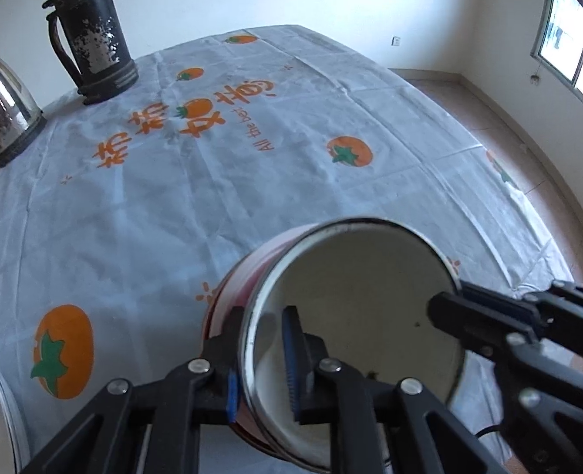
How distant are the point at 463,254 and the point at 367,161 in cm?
14.4

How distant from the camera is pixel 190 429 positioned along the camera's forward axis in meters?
0.052

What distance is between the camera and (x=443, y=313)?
0.105 metres

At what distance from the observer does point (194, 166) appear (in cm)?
26.9

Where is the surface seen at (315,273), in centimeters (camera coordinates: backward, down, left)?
(-12.3, 1.7, -1.1)

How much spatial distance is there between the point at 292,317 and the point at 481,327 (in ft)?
0.270

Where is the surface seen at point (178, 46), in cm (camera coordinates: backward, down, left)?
(-51.9, -50.4, 27.7)

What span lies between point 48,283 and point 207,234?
7.40 inches

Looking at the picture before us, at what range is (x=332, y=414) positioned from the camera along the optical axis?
6.4 cm

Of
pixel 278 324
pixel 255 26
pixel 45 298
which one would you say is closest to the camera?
pixel 278 324

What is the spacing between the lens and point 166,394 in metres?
0.061

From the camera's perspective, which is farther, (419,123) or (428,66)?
(428,66)

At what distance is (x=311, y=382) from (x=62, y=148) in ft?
1.601

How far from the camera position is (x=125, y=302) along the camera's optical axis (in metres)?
0.187

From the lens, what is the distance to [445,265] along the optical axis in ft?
0.363

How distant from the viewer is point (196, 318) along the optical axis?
0.186 metres

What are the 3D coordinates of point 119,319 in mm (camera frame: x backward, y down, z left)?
(-179, 68, 141)

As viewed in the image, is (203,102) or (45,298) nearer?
(45,298)

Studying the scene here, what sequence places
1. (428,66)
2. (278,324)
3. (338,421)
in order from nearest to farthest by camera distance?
(338,421) < (278,324) < (428,66)

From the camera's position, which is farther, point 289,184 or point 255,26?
point 255,26

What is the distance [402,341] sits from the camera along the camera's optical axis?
4.86 inches

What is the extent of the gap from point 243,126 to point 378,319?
0.903 ft

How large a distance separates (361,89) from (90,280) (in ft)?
1.495
